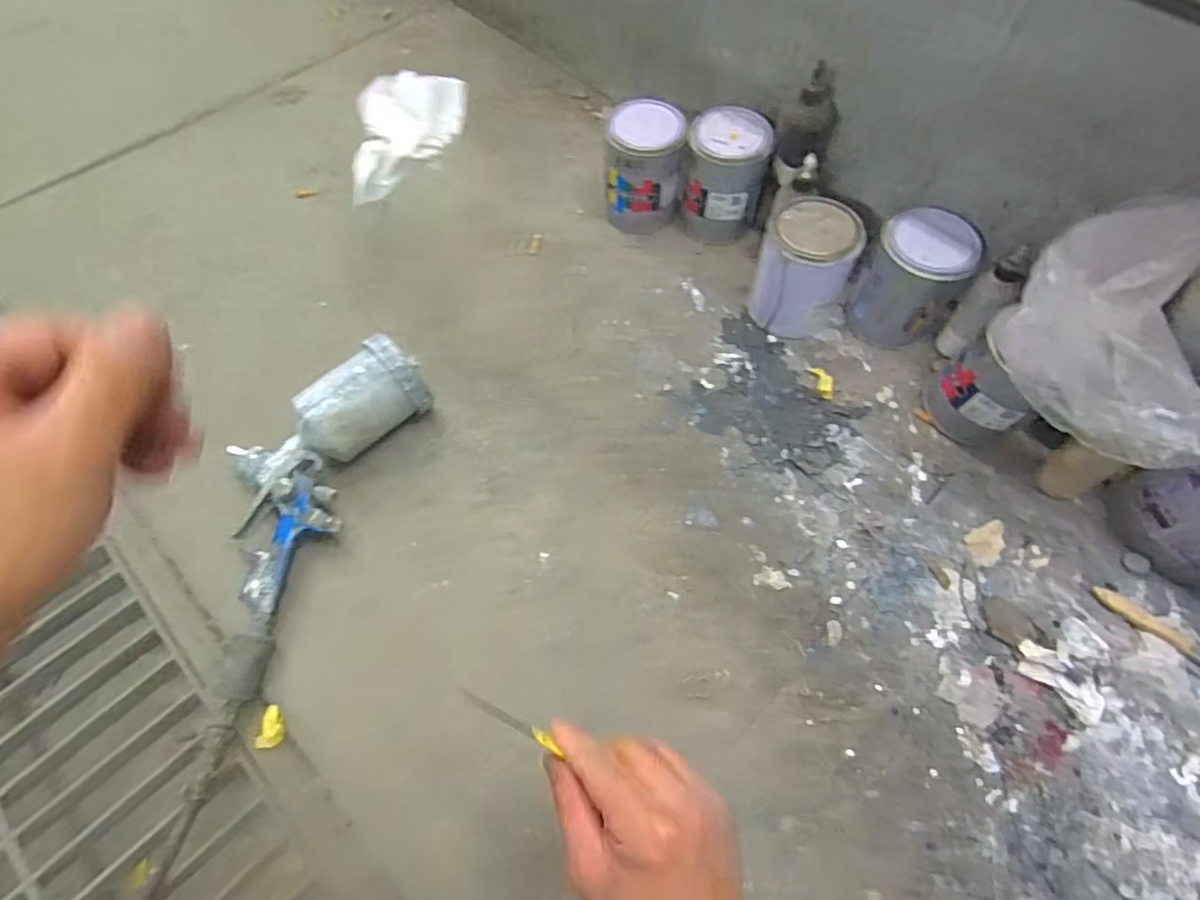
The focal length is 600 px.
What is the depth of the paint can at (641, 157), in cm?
82.6
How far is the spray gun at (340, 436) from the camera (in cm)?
64.4
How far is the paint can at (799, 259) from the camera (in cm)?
74.2
